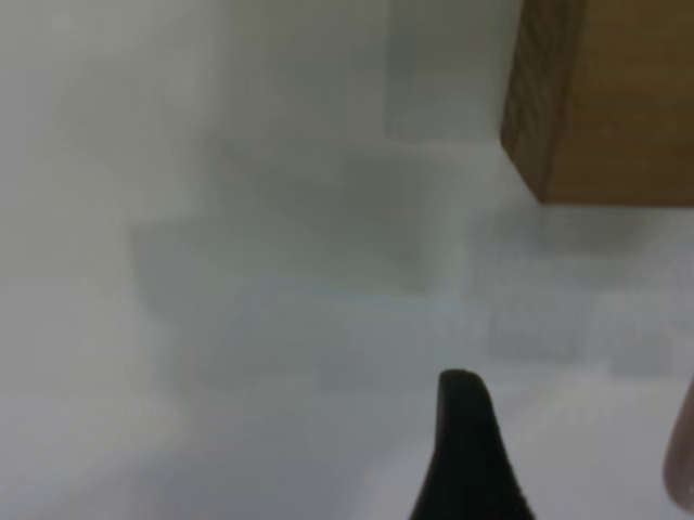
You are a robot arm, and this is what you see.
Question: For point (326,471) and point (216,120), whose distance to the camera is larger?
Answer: point (326,471)

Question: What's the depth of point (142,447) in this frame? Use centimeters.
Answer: approximately 18.0cm

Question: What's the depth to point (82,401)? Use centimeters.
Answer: approximately 17.2cm

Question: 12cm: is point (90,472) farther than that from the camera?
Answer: yes

